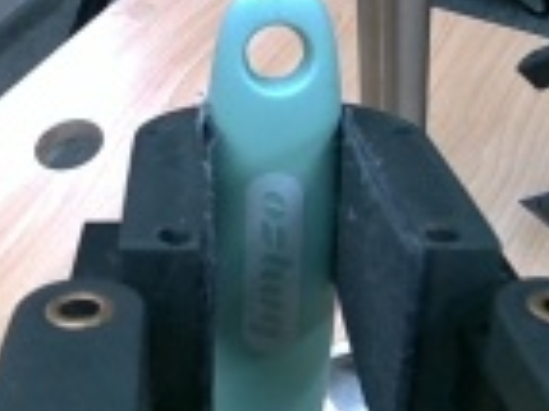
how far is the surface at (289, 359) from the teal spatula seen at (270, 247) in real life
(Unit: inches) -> 0.8 inches
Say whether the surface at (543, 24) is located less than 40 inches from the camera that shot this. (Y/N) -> N
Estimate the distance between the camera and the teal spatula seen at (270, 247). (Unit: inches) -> 4.5 inches
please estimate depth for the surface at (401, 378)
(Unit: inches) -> 3.3 inches
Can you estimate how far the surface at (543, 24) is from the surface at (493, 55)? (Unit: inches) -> 44.9 inches
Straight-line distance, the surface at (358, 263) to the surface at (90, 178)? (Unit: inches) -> 18.6 inches
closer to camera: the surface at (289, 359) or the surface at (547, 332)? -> the surface at (547, 332)
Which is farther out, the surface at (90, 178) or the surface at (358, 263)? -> the surface at (90, 178)
